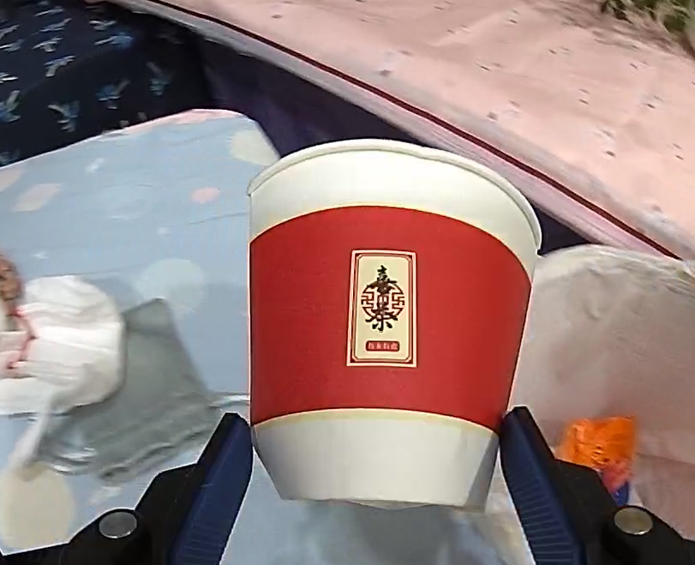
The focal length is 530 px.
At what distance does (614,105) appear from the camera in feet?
1.393

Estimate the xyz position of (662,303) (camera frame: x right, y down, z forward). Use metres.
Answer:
(0.227, 0.016, 0.333)

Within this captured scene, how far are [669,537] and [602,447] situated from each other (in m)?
0.366

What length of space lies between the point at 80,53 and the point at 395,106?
47.4 cm

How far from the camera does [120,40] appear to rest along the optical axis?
62.1cm

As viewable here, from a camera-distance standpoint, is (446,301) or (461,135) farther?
(461,135)

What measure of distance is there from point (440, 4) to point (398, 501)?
1.928 feet

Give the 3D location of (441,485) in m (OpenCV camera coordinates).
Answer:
(0.019, 0.042, 0.101)

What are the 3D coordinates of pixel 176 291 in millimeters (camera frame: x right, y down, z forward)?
(-105, 6, 312)

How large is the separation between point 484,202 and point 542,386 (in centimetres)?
32.2

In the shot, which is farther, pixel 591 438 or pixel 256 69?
pixel 256 69

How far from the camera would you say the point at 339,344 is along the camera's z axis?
0.362ft

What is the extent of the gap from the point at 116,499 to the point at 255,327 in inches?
6.64

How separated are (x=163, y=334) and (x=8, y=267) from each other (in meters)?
0.134

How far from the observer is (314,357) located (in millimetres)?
111

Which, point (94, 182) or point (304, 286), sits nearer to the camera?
point (304, 286)

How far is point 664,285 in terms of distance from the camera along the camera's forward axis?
0.323 meters

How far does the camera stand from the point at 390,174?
0.126 m

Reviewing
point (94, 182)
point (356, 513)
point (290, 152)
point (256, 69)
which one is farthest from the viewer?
point (290, 152)

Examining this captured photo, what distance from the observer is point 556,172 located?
1.160 feet

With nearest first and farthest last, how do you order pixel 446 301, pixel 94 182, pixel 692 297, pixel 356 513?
1. pixel 446 301
2. pixel 356 513
3. pixel 692 297
4. pixel 94 182

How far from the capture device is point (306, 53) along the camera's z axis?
45.2 centimetres

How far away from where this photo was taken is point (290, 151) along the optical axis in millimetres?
776
